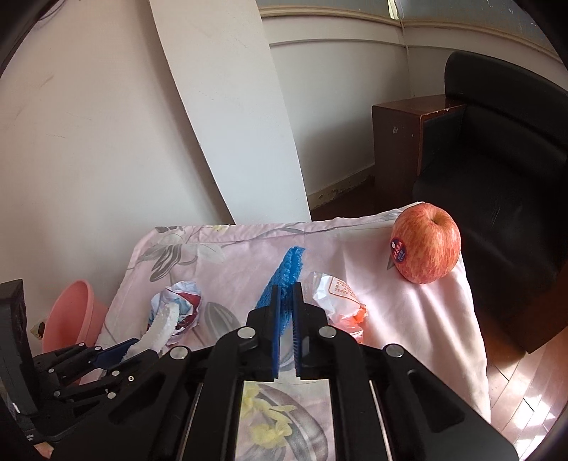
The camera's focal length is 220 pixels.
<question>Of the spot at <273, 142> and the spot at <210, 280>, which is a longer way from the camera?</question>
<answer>spot at <273, 142></answer>
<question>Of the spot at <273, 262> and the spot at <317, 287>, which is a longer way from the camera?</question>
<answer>spot at <273, 262></answer>
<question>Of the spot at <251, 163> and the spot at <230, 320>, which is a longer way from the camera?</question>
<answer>spot at <251, 163></answer>
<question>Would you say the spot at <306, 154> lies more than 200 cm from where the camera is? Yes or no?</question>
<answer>no</answer>
